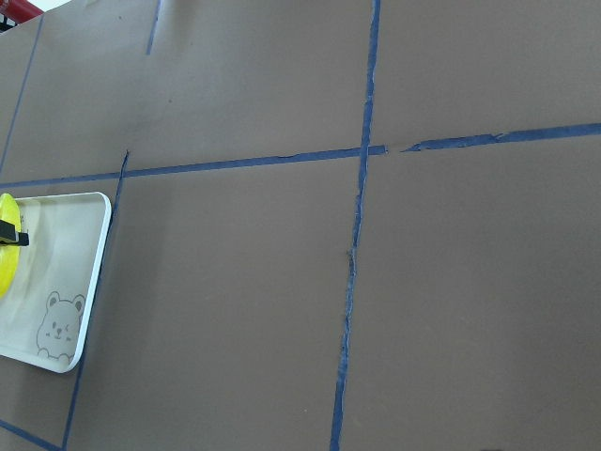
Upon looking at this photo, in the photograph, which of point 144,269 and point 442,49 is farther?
point 144,269

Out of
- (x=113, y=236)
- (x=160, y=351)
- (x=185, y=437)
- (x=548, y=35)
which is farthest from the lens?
(x=113, y=236)

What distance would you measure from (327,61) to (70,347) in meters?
0.533

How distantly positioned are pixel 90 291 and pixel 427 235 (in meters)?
0.487

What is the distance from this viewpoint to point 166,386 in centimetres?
52.2

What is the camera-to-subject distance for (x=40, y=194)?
77.8cm

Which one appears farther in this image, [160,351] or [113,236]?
[113,236]

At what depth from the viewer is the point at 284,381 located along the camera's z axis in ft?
1.458

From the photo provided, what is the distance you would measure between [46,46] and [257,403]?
0.876 metres

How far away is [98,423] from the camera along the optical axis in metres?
0.566

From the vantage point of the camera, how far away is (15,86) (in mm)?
942

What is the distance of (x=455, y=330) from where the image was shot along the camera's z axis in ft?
1.224

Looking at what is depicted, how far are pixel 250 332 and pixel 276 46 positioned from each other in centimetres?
36.1

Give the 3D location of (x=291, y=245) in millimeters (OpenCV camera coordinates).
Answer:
(-11, 24, 479)

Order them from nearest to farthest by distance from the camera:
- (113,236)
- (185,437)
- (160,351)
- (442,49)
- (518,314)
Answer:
(518,314), (442,49), (185,437), (160,351), (113,236)

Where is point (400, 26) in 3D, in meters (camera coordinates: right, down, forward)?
(0.108, -0.215, 0.474)

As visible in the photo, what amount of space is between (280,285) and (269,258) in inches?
1.34

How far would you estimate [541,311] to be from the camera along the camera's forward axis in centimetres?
34.4

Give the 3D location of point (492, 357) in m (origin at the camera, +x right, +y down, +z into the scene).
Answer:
(0.156, 0.109, 0.354)

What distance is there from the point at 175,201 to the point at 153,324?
165mm

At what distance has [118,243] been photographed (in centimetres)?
63.2

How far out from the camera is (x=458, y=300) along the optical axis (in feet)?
1.239

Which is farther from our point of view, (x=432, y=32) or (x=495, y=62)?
(x=432, y=32)
